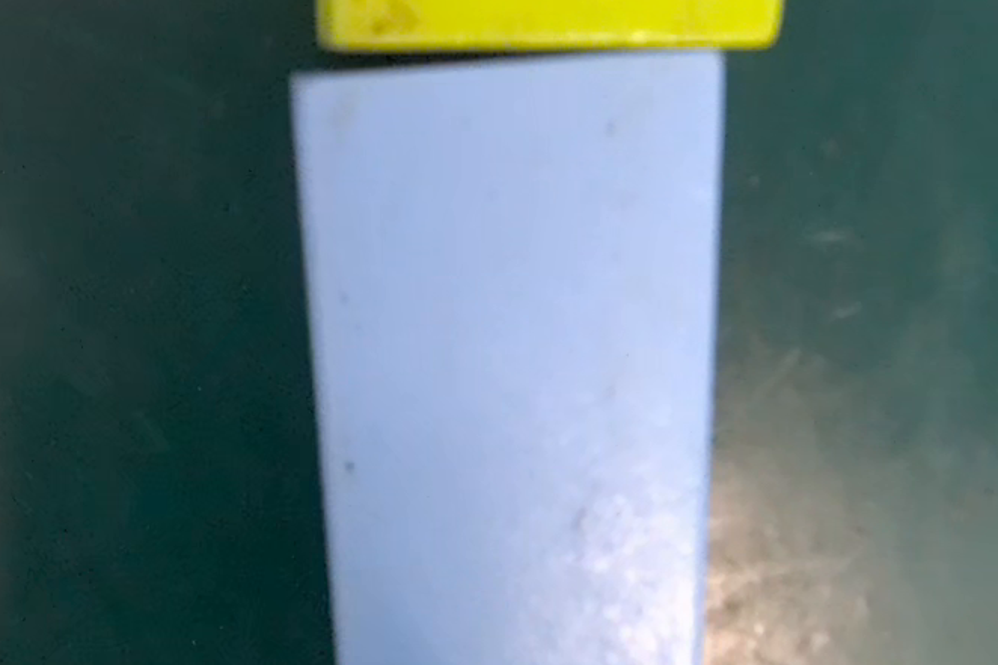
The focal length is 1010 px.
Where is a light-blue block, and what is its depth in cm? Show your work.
Pixel: (510, 192)
Edge pixels: (323, 480), (709, 456)
Span in the image = √((709 − 323)² + (480 − 456)²) = 387 px
Real span ≈ 2.8 cm
Distance from the camera = focal length × real span ÷ span in the image = 1010 × 2.8 ÷ 387 = 7.3 cm
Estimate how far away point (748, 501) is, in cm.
9.2
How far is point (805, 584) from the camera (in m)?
0.095
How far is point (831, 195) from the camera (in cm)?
8.5
